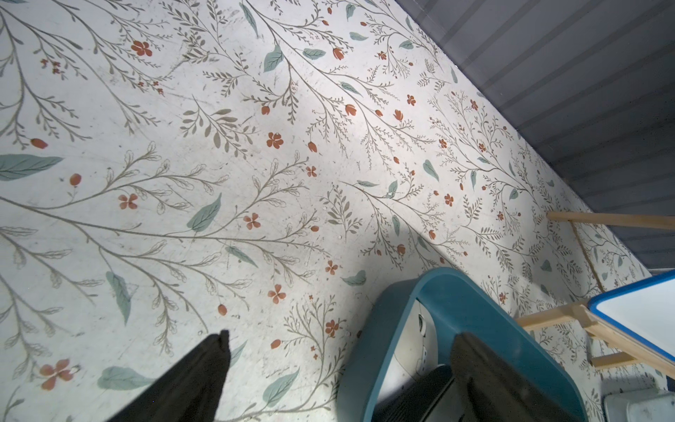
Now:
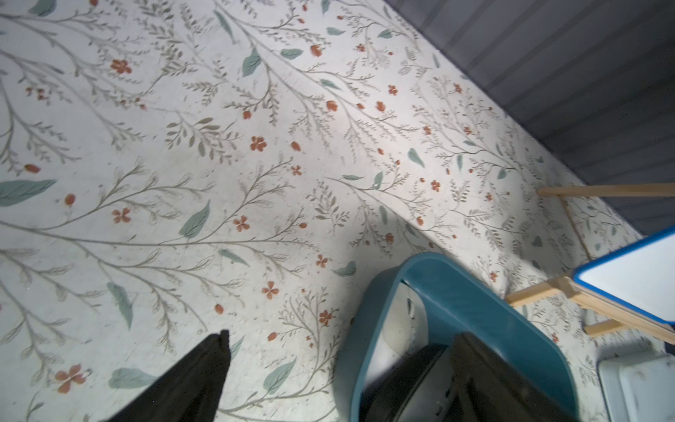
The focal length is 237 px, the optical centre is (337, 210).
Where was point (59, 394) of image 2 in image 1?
[43, 390]
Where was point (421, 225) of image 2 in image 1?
[433, 239]
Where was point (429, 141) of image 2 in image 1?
[444, 155]
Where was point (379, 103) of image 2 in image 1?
[397, 112]
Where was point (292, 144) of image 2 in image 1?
[309, 144]
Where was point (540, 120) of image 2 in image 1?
[552, 144]
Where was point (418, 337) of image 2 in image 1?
[429, 357]
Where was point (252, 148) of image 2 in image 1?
[268, 144]
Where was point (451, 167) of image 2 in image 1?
[464, 183]
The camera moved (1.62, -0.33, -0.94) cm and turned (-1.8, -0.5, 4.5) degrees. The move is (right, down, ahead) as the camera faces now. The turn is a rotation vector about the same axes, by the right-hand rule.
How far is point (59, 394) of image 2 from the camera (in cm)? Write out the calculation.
In image 1: (43, 390)
Lens distortion: small, but non-square pixels can throw off triangulation
Depth by eye ≈ 15.1 cm
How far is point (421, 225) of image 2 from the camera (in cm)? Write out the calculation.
In image 1: (433, 239)
Lens distortion: small
With the camera's turn undone = (433, 239) rotated by (1.8, 0.5, -4.5) degrees = (437, 224)
Shift in x = 437 − 421 = 16 px
Pixels from centre = 437 − 337 = 100 px
Depth = (focal length × move right − pixels from centre × move ahead) / shift = (237 × 1.62 − 100 × (-0.94)) / 16 = (383.94 − (-94)) / 16 = 477.94 / 16 = 29.9 cm
